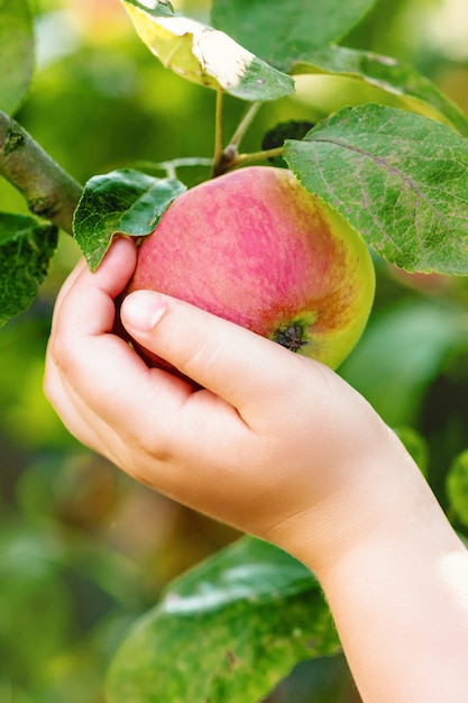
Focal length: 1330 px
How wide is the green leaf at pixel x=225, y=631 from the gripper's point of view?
I'd put it at 2.0 in.
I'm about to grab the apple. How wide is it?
Close to 2.4 in.
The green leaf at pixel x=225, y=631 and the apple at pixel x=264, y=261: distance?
It comes to 6.6 in.
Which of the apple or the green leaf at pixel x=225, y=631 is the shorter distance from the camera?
The apple is nearer.
